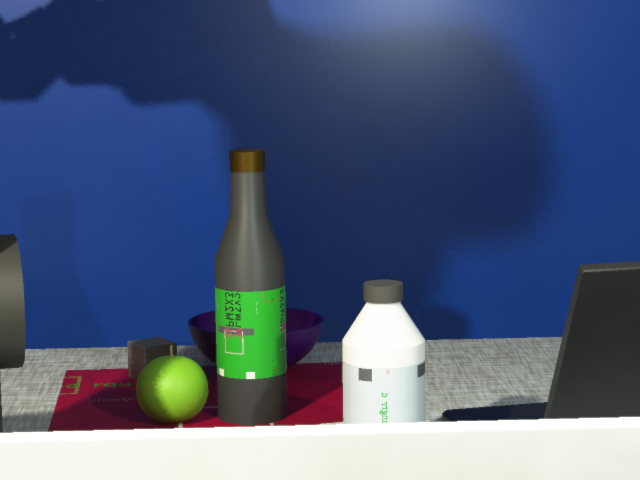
- Where along the depth axis is point (x=333, y=371), counting from the camera in feet?
- 5.6 feet
- Depth comparison between point (x=354, y=291) and point (x=420, y=346): which is farther?
- point (x=354, y=291)
- I want to know how far the bottle at (x=250, y=302) is from the camera. I need it in feet.
- 4.9 feet
- What depth would a depth sensor at the camera report for point (x=220, y=358) in feet?
- 5.0 feet
- Give me the depth of point (x=241, y=387). I need it in feet.
- 5.0 feet
- What's the extra depth of point (x=592, y=317) beyond point (x=469, y=455) in feet?
- 0.7 feet
- How far does the bottle at (x=250, y=302) sit from point (x=333, y=371) in feet?
- 0.7 feet
